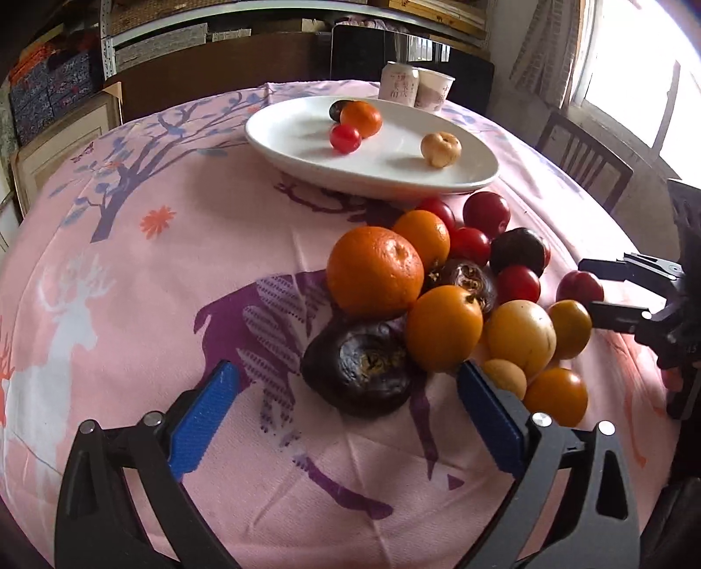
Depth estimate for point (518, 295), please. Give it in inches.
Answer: Roughly 5.3 in
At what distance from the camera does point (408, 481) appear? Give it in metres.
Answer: Roughly 0.090 m
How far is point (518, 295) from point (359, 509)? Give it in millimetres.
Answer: Roughly 138 mm
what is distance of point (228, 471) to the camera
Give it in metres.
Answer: Roughly 0.085 m
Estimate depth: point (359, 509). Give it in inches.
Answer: Roughly 3.2 in
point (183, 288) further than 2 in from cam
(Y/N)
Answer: Y
